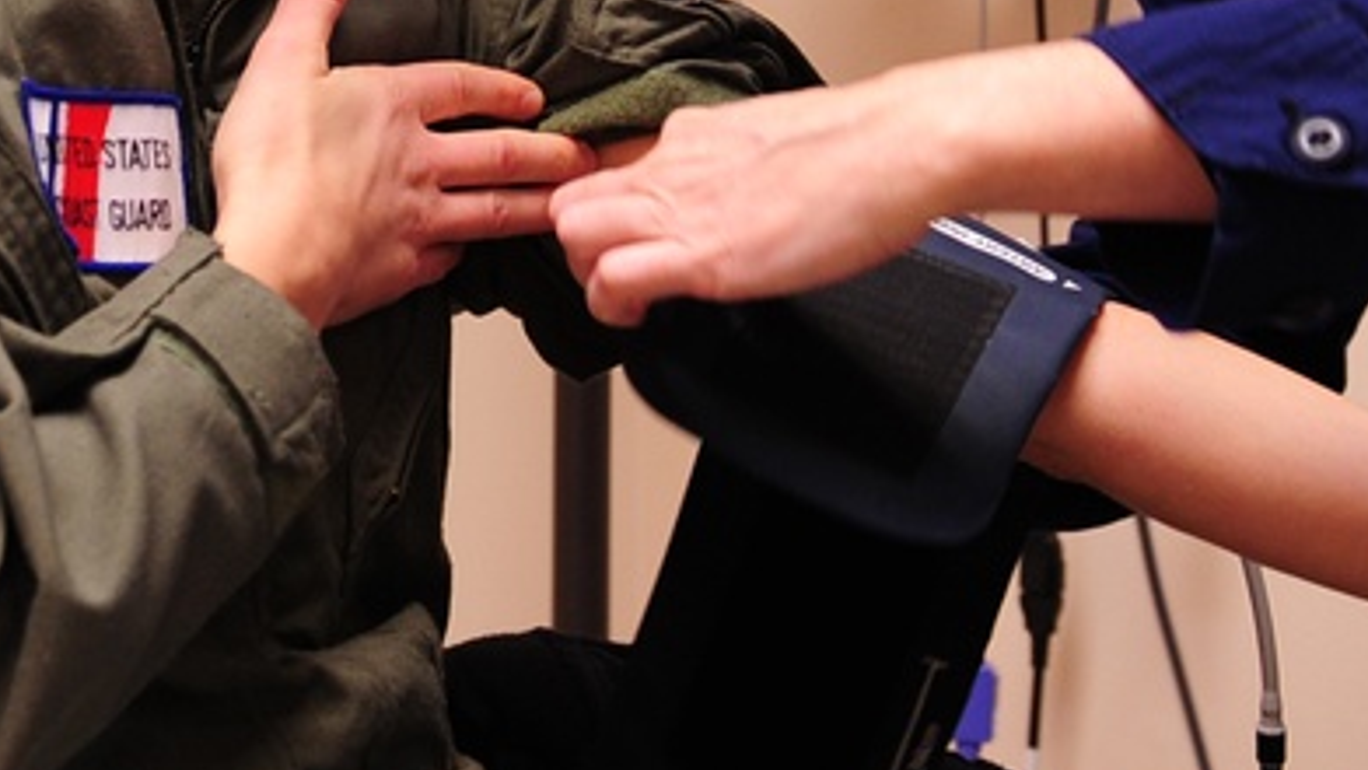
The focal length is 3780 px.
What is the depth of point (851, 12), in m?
2.58
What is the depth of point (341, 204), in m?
1.43
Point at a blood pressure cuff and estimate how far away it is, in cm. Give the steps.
Pixel: (883, 383)
Endpoints: (652, 404), (1075, 355)
Apparent span = sqrt((1075 - 652)^2 + (404 - 355)^2) = 426 px
Actual span: about 16.5 cm
Depth = focal length * actual span / apparent span = 3780 * 16.5 / 426 = 146.4 cm
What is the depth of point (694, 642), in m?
1.54
